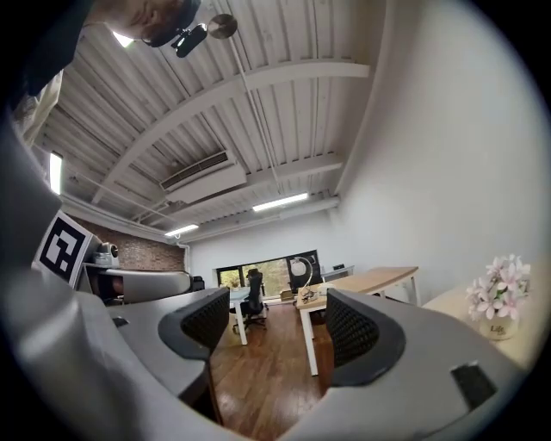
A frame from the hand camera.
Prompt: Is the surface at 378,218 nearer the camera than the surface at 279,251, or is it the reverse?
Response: The surface at 378,218

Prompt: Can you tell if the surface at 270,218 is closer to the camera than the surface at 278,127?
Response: No

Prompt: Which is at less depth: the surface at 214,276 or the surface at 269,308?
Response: The surface at 269,308

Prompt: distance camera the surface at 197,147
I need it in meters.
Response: 1.66 m

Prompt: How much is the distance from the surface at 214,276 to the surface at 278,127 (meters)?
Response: 4.52 m

